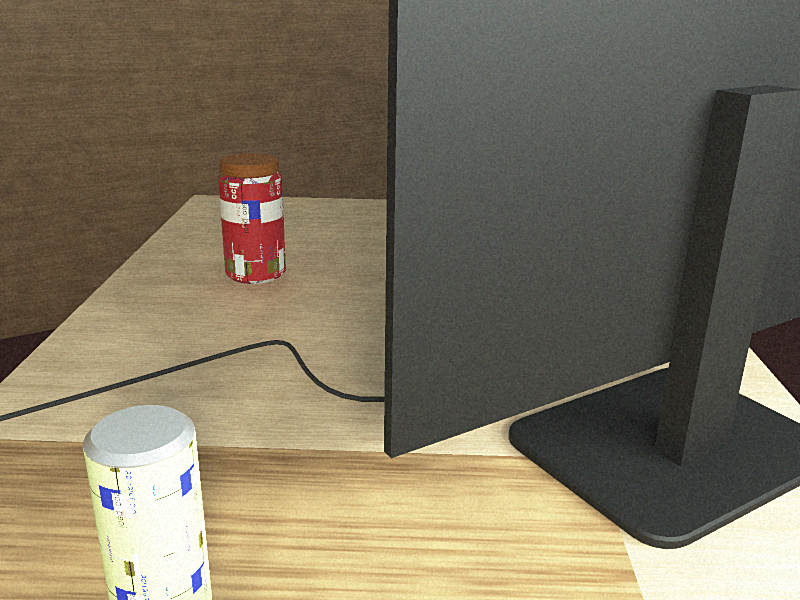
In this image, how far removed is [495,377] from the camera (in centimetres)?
47.2

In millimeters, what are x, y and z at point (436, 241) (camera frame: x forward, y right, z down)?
(411, 19, -31)

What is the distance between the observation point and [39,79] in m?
2.64

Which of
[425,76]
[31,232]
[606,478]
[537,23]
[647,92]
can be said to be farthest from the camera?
[31,232]

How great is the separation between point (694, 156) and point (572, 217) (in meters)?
0.11

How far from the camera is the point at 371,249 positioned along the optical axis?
1.04 meters

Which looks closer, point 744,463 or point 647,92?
point 647,92

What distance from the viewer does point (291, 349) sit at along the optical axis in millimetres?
755

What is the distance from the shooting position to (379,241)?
1074 millimetres

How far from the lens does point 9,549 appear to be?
493 mm

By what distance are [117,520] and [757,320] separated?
49.2 centimetres

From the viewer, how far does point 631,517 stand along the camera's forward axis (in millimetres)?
519

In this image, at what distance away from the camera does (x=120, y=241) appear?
2971mm

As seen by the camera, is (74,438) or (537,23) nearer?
(537,23)

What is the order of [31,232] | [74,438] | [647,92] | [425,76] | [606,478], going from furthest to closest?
[31,232] > [74,438] > [606,478] > [647,92] > [425,76]

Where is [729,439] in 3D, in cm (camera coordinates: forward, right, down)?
(60.9, 26.0, 11.0)

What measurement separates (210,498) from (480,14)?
36.9 cm

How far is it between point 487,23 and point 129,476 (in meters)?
0.28

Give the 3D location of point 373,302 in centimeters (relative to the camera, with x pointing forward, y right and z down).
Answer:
(87.5, -3.0, 0.3)

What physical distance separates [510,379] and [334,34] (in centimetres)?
290.4

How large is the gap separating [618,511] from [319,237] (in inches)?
26.01

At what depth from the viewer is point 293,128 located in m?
3.18

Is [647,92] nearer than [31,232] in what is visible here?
Yes
